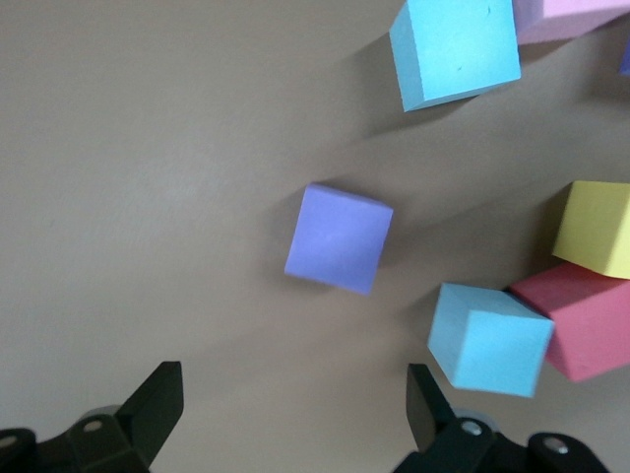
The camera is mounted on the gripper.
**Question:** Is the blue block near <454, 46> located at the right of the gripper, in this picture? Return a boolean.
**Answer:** true

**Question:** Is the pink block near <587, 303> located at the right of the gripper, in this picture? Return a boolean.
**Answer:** true

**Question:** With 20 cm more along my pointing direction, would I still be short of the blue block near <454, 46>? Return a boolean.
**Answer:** false

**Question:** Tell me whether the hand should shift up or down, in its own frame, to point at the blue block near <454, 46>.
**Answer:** Shift up.

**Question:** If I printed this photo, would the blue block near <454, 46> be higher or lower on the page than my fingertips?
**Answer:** The blue block near <454, 46> is higher in the photo.

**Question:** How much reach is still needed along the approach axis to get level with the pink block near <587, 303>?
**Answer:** Looks like 10.0 cm.

